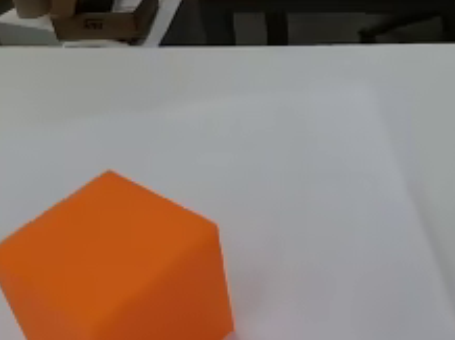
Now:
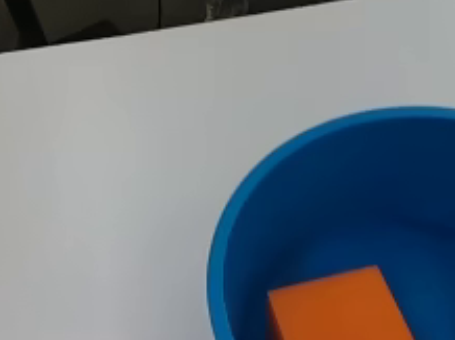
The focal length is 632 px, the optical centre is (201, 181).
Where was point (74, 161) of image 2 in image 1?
out of view
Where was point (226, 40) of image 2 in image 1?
out of view
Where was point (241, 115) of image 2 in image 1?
out of view
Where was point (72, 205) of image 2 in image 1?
out of view
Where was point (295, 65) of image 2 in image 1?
out of view
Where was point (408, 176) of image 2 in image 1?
out of view
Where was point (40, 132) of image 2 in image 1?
out of view
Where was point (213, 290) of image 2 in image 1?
out of view
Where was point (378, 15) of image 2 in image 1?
out of view
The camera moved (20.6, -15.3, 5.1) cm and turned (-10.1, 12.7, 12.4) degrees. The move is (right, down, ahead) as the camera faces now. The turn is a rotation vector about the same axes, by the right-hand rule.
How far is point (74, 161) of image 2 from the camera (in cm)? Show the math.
Same point in image 1: out of view, so can't triangulate
Depth by eye ≈ 43.3 cm
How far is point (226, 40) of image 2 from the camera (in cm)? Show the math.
Same point in image 1: out of view, so can't triangulate
Depth by eye ≈ 49.2 cm
